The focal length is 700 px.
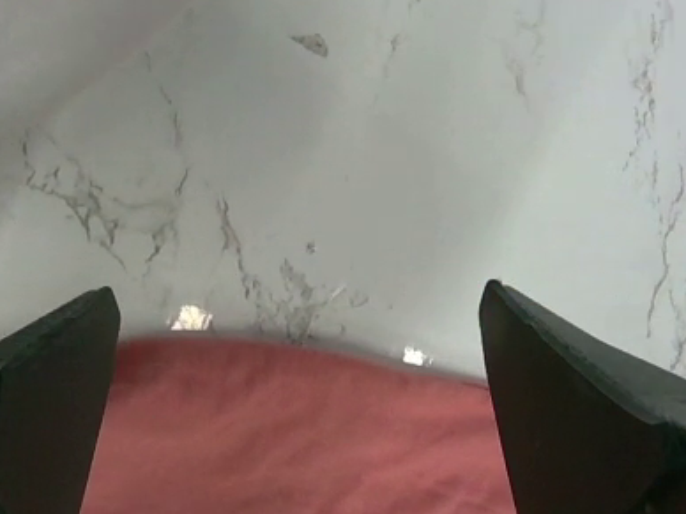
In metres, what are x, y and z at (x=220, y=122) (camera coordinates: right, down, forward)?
(-0.035, -0.039, 0.196)

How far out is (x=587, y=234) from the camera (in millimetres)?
263

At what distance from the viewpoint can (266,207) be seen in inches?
8.20

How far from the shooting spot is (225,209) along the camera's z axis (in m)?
0.203

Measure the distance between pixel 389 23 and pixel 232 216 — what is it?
0.076 metres

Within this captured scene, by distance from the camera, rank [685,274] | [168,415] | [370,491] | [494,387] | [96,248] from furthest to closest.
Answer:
[685,274]
[370,491]
[168,415]
[96,248]
[494,387]

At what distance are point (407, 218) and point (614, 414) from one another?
0.474ft

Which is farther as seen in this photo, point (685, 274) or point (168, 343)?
point (685, 274)

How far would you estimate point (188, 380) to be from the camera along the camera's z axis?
0.211 m

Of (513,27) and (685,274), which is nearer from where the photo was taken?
(513,27)

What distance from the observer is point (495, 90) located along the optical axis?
231 millimetres

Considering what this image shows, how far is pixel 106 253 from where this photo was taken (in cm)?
19.2

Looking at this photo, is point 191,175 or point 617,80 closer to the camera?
point 191,175

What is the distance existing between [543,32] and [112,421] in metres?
0.187

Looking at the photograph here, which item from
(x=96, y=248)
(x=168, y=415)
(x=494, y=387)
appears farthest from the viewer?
(x=168, y=415)

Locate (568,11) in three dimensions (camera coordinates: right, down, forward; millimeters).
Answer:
(77, -84, 236)

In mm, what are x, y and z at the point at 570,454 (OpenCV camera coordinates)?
(33, 29, 103)

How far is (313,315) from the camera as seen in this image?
22.4 centimetres

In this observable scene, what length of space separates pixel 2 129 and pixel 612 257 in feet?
0.712

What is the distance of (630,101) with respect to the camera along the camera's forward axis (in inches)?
10.07

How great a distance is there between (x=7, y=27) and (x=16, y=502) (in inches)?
4.84

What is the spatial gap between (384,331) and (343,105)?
3.03 inches

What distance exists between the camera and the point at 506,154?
0.785 feet
